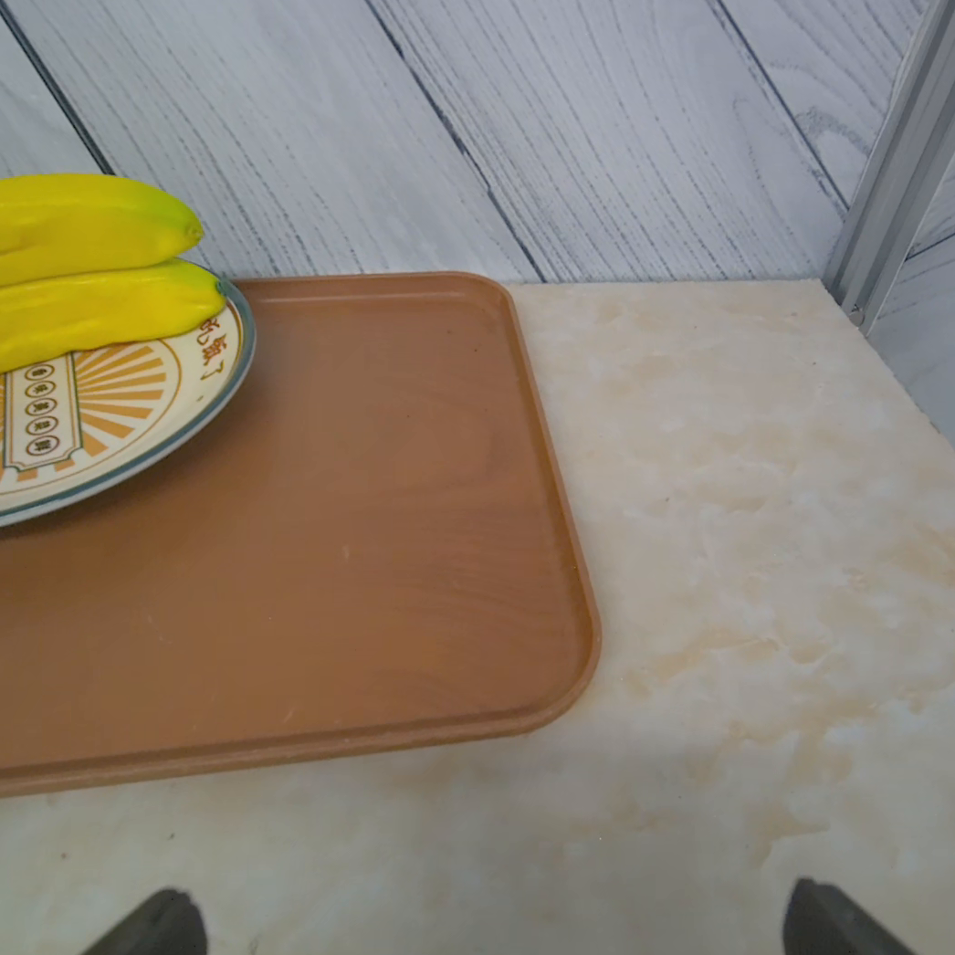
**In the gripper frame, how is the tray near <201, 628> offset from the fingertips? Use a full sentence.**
Shift 10.3 cm to the left, 3.0 cm down and 11.3 cm forward.

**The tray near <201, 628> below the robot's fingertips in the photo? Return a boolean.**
False.

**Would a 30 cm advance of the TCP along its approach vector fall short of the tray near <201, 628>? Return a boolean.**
False

